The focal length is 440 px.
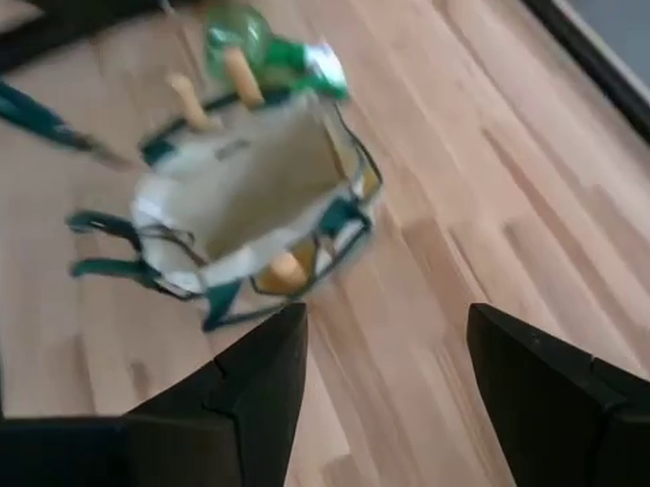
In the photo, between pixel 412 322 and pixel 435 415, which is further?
pixel 412 322

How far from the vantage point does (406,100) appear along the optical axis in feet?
1.698

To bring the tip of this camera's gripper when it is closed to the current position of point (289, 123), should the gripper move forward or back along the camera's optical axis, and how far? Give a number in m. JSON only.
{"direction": "forward", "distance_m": 0.271}

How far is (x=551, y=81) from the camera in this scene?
19.24 inches

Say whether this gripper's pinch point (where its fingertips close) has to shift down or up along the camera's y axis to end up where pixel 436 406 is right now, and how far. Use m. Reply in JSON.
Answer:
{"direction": "down", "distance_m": 0.130}

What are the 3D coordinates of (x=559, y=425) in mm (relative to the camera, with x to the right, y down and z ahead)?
(37, 29, 65)

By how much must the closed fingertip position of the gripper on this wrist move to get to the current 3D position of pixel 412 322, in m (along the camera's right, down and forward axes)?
(0.068, 0.059, 0.314)

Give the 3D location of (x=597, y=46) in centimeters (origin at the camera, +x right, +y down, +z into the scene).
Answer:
(31.2, -22.6, 47.5)

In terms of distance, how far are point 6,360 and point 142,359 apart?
161mm

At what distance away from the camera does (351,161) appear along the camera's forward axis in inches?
13.72

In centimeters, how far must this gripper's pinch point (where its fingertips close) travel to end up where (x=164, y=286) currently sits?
27.7

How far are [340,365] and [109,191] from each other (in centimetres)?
35.8

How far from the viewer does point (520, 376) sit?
7.7 centimetres

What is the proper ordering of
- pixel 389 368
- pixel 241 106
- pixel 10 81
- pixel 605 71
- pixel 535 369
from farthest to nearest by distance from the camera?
pixel 10 81
pixel 605 71
pixel 389 368
pixel 241 106
pixel 535 369

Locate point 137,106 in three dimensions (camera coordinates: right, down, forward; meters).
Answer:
(-0.248, -0.182, 0.594)

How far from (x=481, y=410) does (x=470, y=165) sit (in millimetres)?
253

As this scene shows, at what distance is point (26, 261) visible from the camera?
53.6 centimetres

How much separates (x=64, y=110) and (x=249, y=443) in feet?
2.247

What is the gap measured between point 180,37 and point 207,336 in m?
0.431

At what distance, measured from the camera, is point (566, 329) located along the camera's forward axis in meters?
0.391

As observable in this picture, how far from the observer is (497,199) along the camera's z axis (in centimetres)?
45.0

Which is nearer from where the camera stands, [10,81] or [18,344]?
[18,344]

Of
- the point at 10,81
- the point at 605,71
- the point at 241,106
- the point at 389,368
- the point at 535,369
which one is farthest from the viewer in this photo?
the point at 10,81

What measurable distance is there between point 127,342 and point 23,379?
4.68 inches

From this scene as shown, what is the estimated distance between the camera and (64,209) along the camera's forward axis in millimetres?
554

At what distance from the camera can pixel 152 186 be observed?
362 mm

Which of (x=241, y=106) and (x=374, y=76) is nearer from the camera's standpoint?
(x=241, y=106)
